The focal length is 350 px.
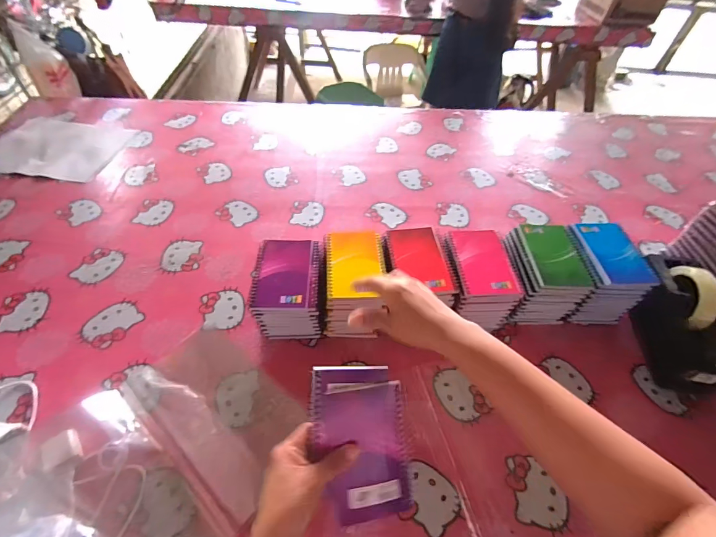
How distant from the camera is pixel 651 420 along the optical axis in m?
0.498

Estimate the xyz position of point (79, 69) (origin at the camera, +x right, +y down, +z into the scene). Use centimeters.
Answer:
(-85.6, -61.1, 107.0)

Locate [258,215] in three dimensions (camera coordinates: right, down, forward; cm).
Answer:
(-20.9, -11.1, 73.4)

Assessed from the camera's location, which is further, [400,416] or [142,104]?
[142,104]

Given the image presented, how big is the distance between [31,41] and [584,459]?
1.533m

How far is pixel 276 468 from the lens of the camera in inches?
13.27

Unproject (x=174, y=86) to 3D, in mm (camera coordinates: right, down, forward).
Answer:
(-949, -943, 1807)

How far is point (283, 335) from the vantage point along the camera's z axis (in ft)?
1.798

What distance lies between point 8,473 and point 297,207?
582mm

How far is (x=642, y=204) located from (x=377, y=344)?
2.310 ft

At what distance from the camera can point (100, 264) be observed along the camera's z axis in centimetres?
63.1

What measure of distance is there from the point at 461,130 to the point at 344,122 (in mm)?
338

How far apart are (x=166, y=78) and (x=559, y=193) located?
6.356 feet

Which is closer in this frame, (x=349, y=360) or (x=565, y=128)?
(x=349, y=360)

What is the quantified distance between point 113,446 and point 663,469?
0.570m

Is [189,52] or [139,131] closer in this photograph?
[139,131]

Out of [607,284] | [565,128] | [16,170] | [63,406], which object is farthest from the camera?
[565,128]

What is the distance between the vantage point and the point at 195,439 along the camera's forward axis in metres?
0.456

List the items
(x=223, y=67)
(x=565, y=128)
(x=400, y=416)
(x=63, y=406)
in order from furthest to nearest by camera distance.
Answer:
(x=223, y=67) > (x=565, y=128) > (x=63, y=406) > (x=400, y=416)

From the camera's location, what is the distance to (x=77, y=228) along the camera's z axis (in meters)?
0.689

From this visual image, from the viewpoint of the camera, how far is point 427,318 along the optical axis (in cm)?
36.1

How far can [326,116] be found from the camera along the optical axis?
1.016 meters

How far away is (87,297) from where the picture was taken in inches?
23.35
